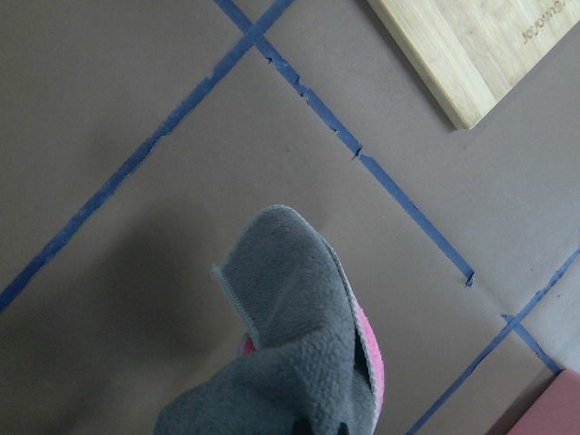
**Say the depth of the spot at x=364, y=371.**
21.1cm from the camera.

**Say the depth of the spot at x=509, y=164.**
41.0cm from the camera.

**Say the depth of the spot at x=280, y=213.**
26.4cm from the camera.

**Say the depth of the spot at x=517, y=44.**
36.6cm from the camera.

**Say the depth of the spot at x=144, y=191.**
32.7cm from the camera.

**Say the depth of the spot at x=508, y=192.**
41.8cm from the camera.

